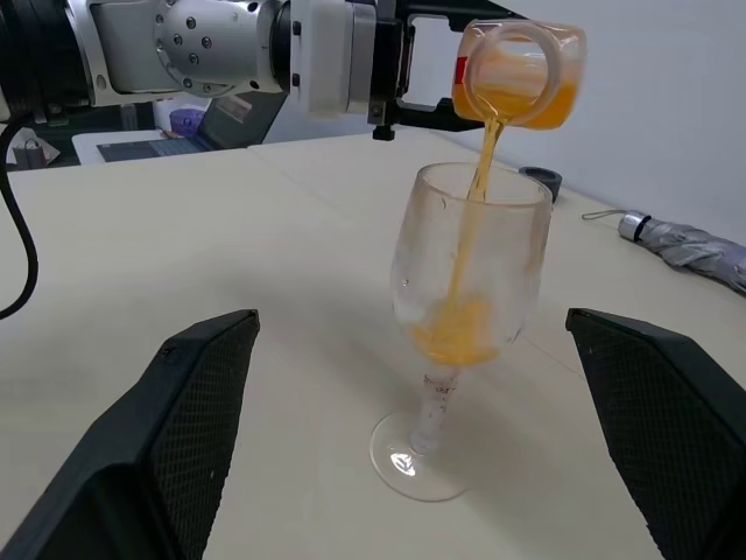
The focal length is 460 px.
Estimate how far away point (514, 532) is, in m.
0.246
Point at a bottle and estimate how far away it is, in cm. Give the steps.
Location: (519, 67)
Edges: (457, 63), (580, 81)
Apparent size = √((580 − 457)² + (81 − 63)²) = 124 px
Actual size ≈ 5.8 cm
Distance = focal length × actual size ÷ apparent size = 460 × 5.8 ÷ 124 = 21.5 cm
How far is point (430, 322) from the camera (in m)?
0.219
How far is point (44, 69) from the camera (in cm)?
23.9
